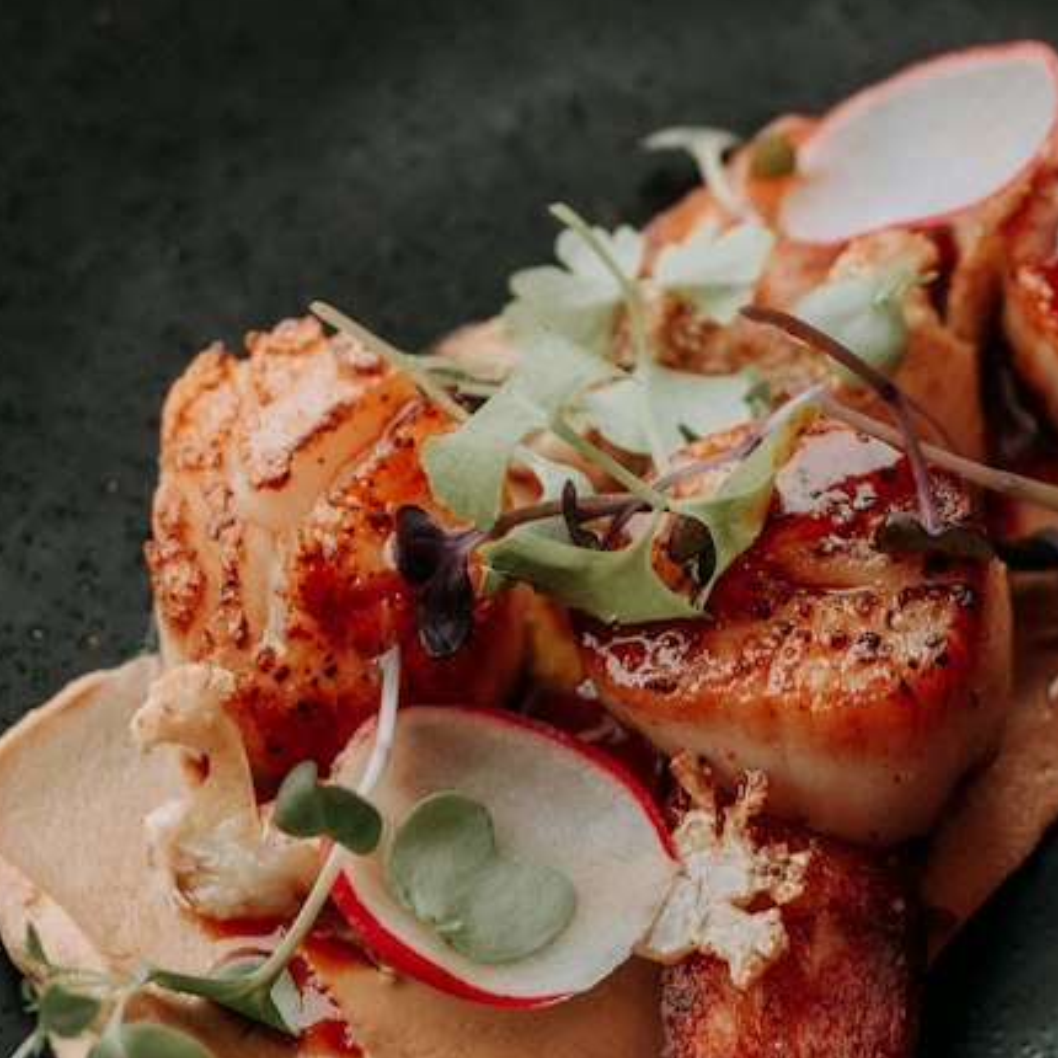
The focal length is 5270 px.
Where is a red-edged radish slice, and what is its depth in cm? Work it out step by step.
Position in the image: (525, 820)
Opposite edges: (340, 761), (655, 916)
Span in the image = √((655 - 340)² + (916 - 761)²) = 351 px
True span ≈ 3.2 cm
Distance = focal length × true span / span in the image = 5270 × 3.2 / 351 = 48.0 cm
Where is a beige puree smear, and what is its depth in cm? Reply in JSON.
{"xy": [606, 1046], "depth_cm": 47.8}
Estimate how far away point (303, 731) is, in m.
0.486
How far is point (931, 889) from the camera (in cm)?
49.2
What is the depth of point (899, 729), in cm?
47.8
